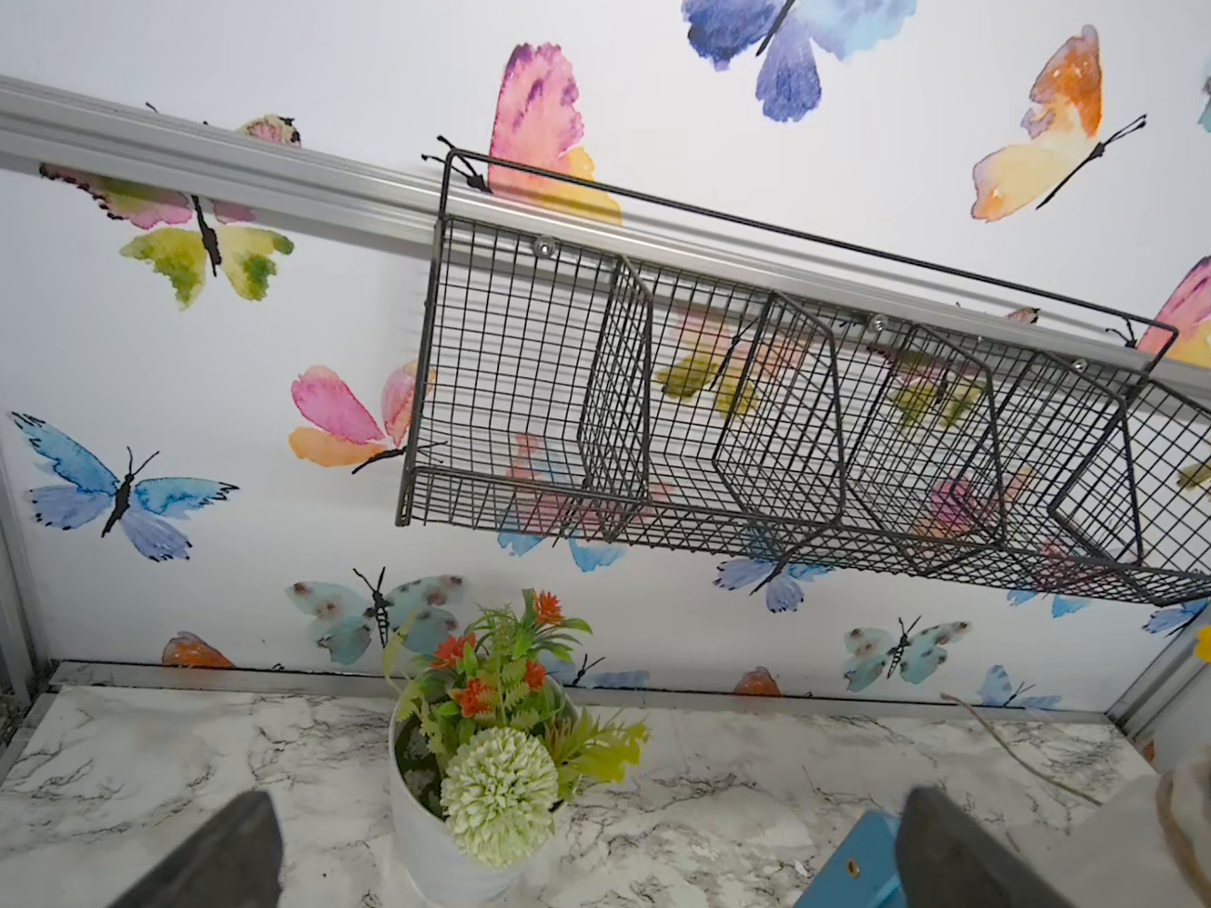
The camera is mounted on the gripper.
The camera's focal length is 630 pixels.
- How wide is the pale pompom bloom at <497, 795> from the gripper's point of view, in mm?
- 60 millimeters
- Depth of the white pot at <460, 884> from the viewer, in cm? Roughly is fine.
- 40 centimeters
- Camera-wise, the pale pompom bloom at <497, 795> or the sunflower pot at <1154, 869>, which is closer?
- The sunflower pot
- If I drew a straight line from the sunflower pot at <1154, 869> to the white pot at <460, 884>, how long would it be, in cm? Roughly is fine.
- 35 centimeters
